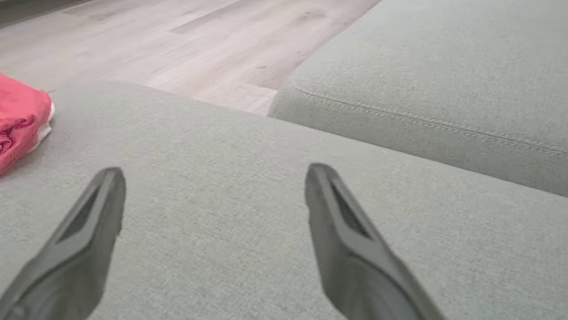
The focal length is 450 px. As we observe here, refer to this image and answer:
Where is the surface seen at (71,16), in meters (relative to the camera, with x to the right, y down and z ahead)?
(-1.063, -0.722, 2.095)

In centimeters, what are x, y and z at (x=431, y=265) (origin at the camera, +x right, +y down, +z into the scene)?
(9.0, 6.6, 30.1)

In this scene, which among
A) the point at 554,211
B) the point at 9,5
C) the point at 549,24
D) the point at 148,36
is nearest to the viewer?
the point at 554,211

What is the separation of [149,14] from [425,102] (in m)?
1.86

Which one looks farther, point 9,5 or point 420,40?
point 9,5

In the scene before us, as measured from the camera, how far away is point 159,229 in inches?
12.52

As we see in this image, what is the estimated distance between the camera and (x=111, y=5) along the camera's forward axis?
7.462 feet

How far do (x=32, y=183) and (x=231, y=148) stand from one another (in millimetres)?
182

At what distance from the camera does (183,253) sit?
299 millimetres

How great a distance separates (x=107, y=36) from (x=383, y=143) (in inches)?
64.10

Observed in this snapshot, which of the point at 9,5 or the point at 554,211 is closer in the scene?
the point at 554,211

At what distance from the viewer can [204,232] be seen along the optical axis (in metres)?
0.32

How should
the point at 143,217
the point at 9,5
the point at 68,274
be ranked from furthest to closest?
the point at 9,5 → the point at 143,217 → the point at 68,274

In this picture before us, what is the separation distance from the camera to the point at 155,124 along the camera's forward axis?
468mm

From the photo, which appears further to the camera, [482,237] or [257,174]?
[257,174]

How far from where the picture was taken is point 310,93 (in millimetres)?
639

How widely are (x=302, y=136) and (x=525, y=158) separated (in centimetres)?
25.6

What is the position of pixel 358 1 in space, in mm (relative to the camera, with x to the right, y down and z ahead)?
(367, -798, 2314)

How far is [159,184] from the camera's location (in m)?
0.36

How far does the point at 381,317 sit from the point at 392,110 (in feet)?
1.77

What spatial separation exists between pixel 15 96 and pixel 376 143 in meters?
0.42

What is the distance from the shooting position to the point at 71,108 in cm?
50.0

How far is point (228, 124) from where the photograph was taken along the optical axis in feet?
1.57
